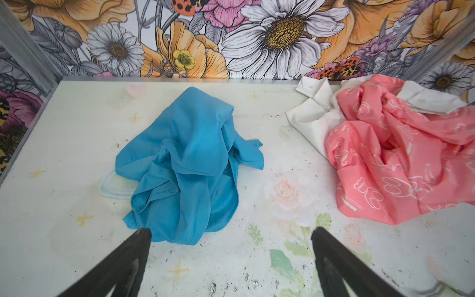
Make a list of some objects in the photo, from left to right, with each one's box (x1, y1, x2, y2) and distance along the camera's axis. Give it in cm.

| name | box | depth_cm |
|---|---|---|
| light blue face mask | [99, 170, 139, 199] | 32.5 |
| blue cloth | [116, 87, 264, 245] | 23.7 |
| white cloth | [286, 75, 466, 158] | 45.6 |
| pink cloth | [325, 75, 475, 225] | 29.4 |

